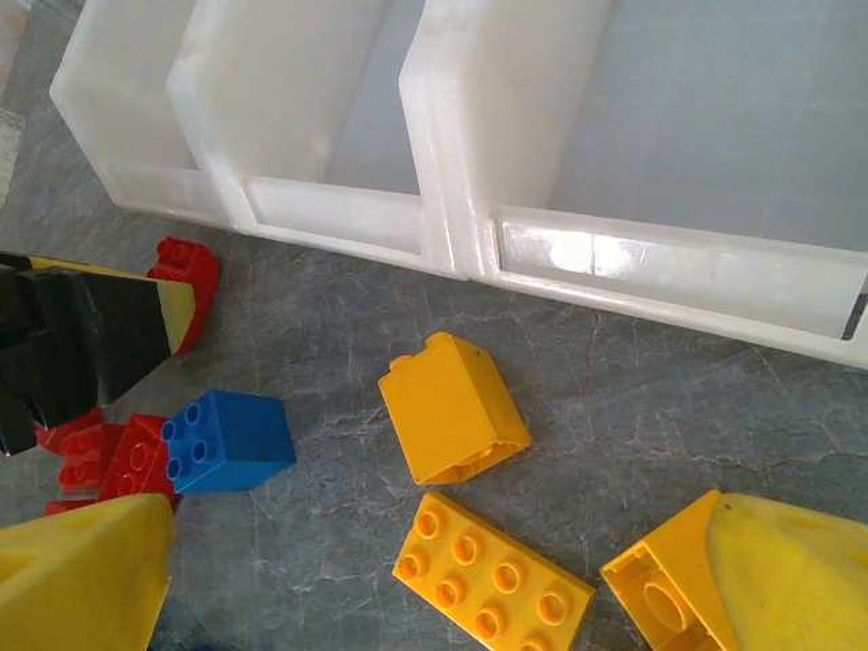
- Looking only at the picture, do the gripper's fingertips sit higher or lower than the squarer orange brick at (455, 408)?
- The gripper's fingertips are lower in the picture.
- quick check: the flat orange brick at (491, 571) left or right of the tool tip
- Right, as far as I can tell.
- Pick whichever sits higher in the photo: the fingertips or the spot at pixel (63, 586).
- The fingertips are higher in the photo.
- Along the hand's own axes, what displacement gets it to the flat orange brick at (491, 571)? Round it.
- It's 2 cm right, 7 cm down and 5 cm forward in the gripper's frame.
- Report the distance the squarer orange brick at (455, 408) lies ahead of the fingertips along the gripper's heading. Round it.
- Around 7 cm forward.
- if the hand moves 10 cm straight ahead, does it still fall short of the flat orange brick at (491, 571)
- no
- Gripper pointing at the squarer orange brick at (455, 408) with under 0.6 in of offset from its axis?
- no
